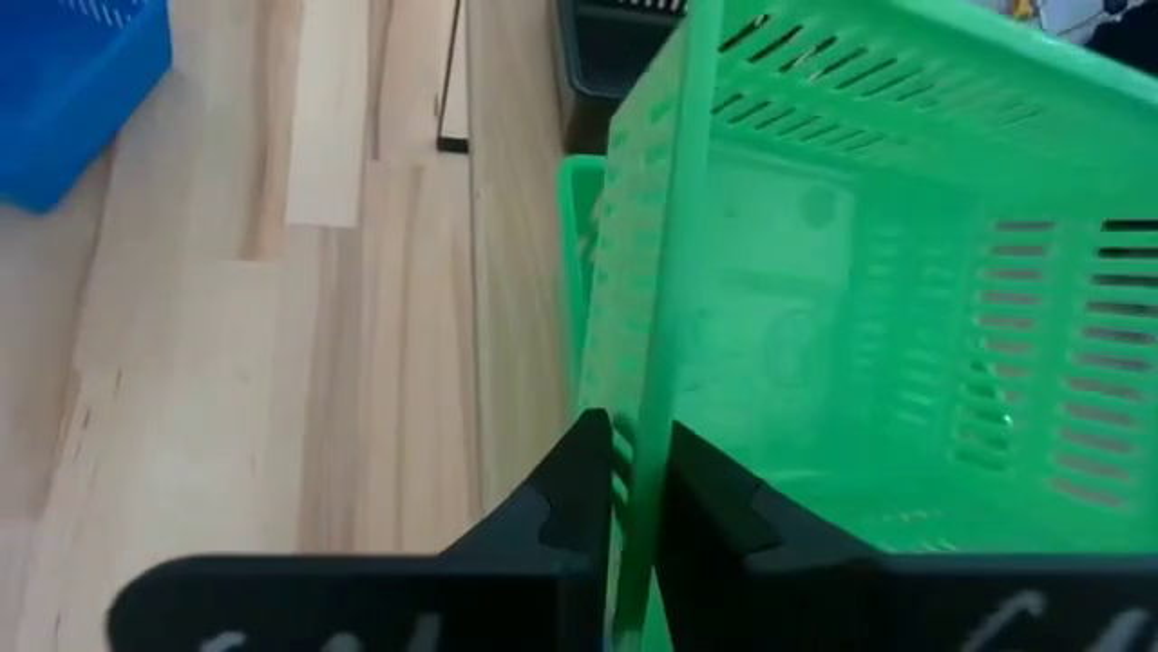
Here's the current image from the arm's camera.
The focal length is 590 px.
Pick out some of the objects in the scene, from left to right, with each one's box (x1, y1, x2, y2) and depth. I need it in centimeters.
blue plastic basket: [0, 0, 172, 212], 34.7 cm
black plastic basket: [550, 0, 688, 154], 27.6 cm

